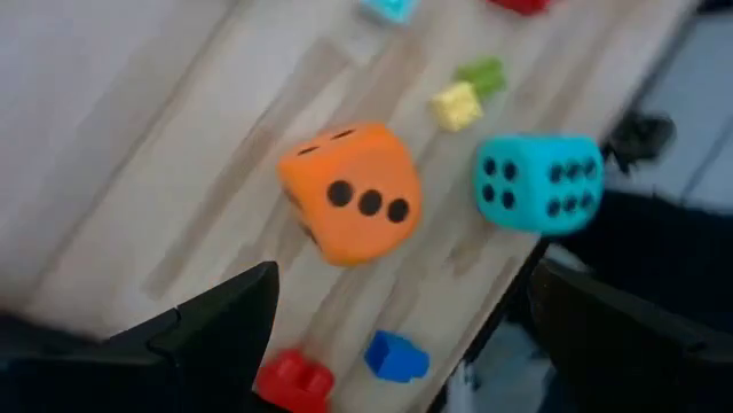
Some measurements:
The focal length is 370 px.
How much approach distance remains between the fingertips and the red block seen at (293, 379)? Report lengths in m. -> Close to 0.148 m.
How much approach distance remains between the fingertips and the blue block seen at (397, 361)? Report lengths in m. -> Close to 0.179 m.
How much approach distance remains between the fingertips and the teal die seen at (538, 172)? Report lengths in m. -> Close to 0.190 m.
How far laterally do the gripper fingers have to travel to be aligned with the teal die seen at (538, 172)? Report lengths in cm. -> Around 12.3 cm right.
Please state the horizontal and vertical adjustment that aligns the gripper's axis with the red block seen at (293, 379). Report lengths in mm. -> Go 75 mm left and 185 mm down.
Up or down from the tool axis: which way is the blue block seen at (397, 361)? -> Move the gripper down.
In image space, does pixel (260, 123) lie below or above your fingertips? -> In the picture, pixel (260, 123) is above the fingertips.
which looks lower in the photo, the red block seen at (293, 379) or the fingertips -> The red block seen at (293, 379) is lower in the photo.
